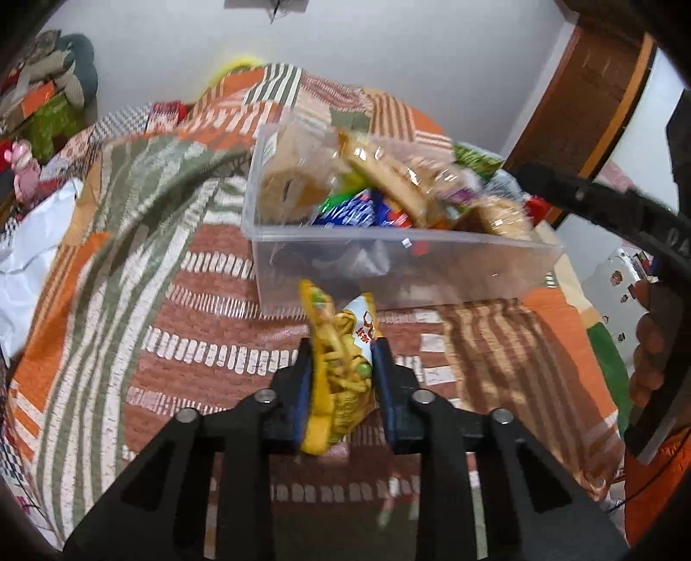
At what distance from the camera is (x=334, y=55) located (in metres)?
1.043

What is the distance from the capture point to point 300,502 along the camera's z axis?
87mm

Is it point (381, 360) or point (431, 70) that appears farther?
point (431, 70)

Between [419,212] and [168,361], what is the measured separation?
179mm

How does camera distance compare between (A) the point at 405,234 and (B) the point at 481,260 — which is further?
(B) the point at 481,260

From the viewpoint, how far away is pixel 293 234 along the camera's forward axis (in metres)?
0.110

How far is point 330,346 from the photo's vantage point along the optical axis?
0.102 m

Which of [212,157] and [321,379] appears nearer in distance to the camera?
[321,379]

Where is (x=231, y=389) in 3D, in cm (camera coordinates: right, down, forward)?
(-6.0, 5.8, 12.1)

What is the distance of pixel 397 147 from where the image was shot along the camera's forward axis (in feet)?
0.789

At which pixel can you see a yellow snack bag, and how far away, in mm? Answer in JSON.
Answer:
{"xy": [340, 362], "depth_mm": 100}

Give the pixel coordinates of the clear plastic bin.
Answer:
(406, 268)

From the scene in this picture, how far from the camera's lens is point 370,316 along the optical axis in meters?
0.122

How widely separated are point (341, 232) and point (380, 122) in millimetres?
580

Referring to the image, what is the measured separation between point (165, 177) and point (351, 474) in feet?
0.828

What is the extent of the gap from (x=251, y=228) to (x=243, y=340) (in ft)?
0.234

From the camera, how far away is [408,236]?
0.126 meters

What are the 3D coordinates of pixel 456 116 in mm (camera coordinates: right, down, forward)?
(793, -1169, 1535)

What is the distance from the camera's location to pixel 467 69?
1.201 metres
